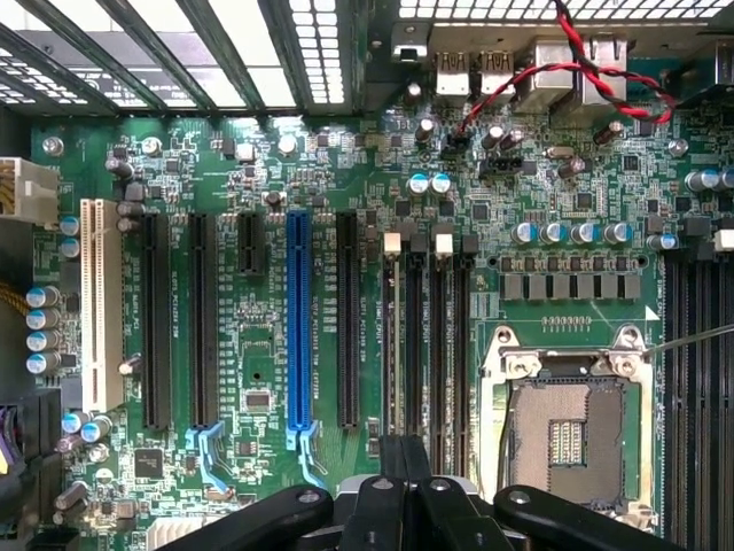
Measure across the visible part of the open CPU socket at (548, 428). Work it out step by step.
True size ≈ 7.7 cm
Edges: (479, 429), (651, 427)
Size in pixels = √((651 − 479)² + (429 − 427)²) = 172 px
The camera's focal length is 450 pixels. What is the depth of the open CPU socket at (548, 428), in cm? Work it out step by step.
Distance = focal length × true size ÷ size in pixels = 450 × 7.7 ÷ 172 = 20.1 cm
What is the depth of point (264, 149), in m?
0.20
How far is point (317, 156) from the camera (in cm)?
19.6
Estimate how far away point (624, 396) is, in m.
0.20
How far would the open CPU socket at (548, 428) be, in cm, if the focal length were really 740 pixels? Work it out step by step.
Distance = focal length × true size ÷ size in pixels = 740 × 7.7 ÷ 172 = 33.1 cm
